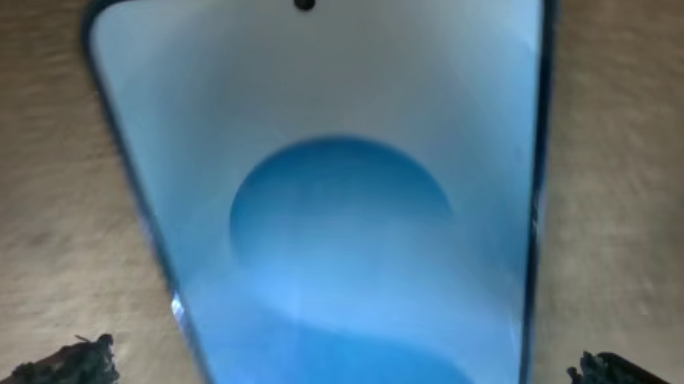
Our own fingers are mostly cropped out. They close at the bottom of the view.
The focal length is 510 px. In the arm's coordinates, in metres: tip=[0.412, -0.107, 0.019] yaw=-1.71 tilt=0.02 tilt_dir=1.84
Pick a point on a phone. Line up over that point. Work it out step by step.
Phone: pixel (324, 87)
Going straight down, the gripper lands at: (351, 322)
Offset right in the picture ≈ -0.005 m
Offset up in the picture ≈ 0.052 m
Picture right, in the arm's axes = (cos(yaw), sin(yaw)) = (cos(-1.71), sin(-1.71)) = (-0.139, -0.990)
Picture up, in the arm's axes = (-sin(yaw), cos(yaw)) = (0.990, -0.139)
Move = offset right · picture right + offset up · picture up = -0.005 · (-0.139, -0.990) + 0.052 · (0.990, -0.139) = (0.052, -0.002) m
Goal = tip + move = (0.412, -0.107) + (0.052, -0.002) = (0.464, -0.109) m
Distance to move = √(0.052² + (-0.002)²) = 0.052 m
Lined up to begin with (within 0.02 m)? 0.052 ≥ 0.02, so no
